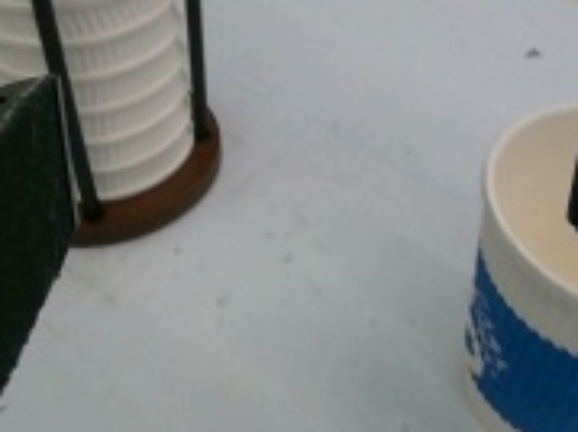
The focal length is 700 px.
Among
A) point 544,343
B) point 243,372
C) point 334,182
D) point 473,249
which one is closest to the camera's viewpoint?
point 544,343

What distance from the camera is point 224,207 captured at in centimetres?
30.2

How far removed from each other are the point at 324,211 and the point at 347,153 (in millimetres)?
41

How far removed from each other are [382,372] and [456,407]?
2.6 cm

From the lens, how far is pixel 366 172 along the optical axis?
31.9 cm

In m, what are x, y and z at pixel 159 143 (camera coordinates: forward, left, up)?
(0.284, 0.053, 0.030)

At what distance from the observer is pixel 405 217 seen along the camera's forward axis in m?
0.299

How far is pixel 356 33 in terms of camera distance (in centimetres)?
40.3

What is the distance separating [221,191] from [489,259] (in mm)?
147

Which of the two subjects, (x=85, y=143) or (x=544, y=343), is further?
(x=85, y=143)

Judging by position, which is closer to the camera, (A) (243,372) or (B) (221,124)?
(A) (243,372)

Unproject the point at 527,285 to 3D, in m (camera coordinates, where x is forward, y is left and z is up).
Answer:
(0.176, -0.058, -0.017)

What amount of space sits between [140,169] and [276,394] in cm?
10.5

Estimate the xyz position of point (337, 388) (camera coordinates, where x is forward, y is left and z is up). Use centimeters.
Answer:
(24.4, -1.6, -5.8)

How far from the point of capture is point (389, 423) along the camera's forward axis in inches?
9.25

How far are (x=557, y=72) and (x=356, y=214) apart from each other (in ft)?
0.523

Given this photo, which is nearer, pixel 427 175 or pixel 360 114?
pixel 427 175

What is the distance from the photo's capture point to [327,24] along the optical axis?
0.411 meters

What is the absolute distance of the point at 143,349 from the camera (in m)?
0.252

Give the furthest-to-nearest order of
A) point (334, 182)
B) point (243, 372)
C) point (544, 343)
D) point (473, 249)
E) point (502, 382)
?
point (334, 182)
point (473, 249)
point (243, 372)
point (502, 382)
point (544, 343)

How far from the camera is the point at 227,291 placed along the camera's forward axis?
10.66 inches

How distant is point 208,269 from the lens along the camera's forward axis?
278 mm

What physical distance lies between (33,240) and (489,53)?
0.346 metres
